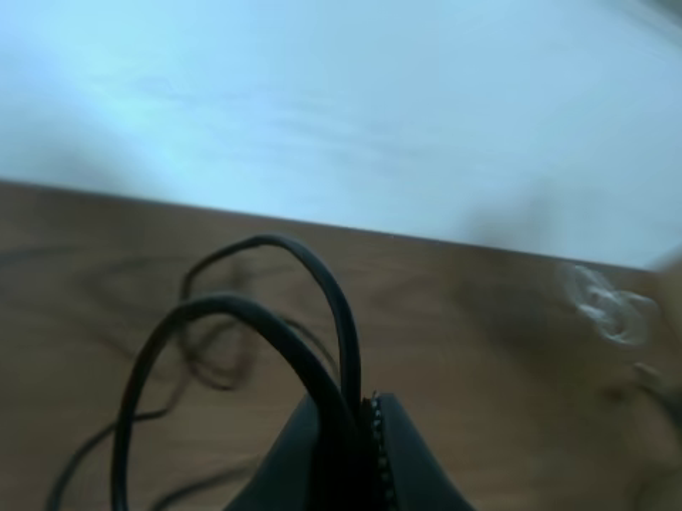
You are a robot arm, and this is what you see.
- the surface at column 2, row 77 observed depth (meters): 0.347
- the surface at column 667, row 410/the surface at column 16, row 442 farther from lens: surface at column 667, row 410
- shallower of the surface at column 293, row 303 and the surface at column 206, row 447: surface at column 206, row 447
